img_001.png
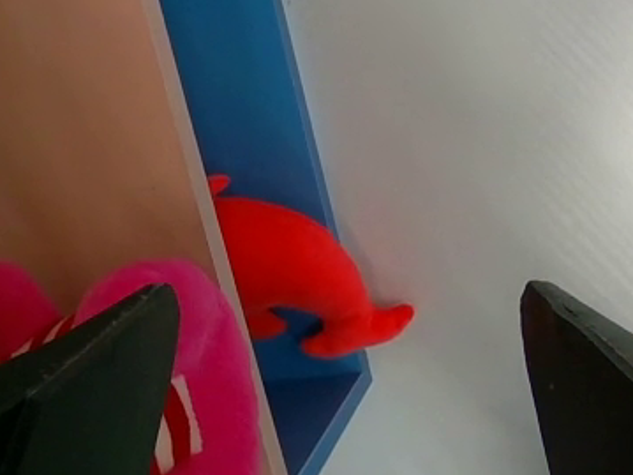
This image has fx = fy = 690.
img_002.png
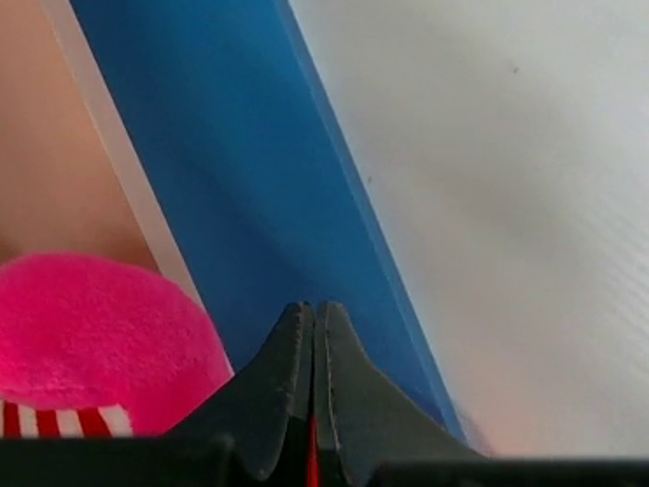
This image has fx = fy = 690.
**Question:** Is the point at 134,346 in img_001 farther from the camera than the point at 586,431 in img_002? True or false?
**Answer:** false

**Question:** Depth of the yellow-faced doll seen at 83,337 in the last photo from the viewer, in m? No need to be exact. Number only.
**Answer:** 0.18

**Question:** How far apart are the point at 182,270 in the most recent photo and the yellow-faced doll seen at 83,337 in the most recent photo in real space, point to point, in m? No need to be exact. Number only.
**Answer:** 0.05

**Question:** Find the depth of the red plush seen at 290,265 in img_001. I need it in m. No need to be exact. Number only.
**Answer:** 0.36

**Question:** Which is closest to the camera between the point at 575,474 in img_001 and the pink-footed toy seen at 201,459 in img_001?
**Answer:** point at 575,474 in img_001

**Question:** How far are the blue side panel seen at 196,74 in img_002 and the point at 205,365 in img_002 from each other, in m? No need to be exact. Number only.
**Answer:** 0.20

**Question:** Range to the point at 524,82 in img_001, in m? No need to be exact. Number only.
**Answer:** 0.35

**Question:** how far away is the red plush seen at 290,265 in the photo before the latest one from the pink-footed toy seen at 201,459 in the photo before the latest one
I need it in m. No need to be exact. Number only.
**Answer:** 0.14

